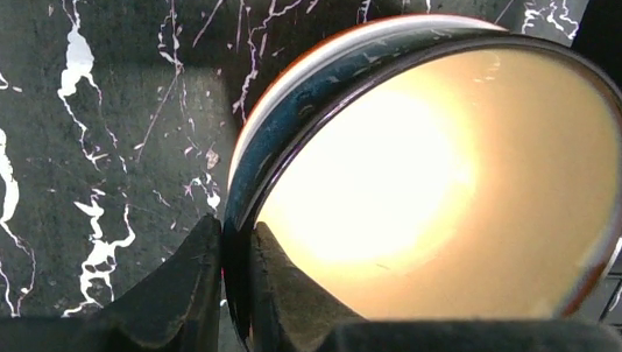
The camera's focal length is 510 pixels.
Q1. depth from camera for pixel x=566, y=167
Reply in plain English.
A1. Pixel x=566, y=167 has a depth from the camera of 16.2 cm.

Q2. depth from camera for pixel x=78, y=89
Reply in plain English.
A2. Pixel x=78, y=89 has a depth from the camera of 19.4 cm.

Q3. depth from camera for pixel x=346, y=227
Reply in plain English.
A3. Pixel x=346, y=227 has a depth from the camera of 17.4 cm.

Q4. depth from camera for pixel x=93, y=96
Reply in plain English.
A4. Pixel x=93, y=96 has a depth from the camera of 19.6 cm.

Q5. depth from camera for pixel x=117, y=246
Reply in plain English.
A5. Pixel x=117, y=246 has a depth from the camera of 23.6 cm.

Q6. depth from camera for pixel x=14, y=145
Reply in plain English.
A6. Pixel x=14, y=145 has a depth from the camera of 20.1 cm.

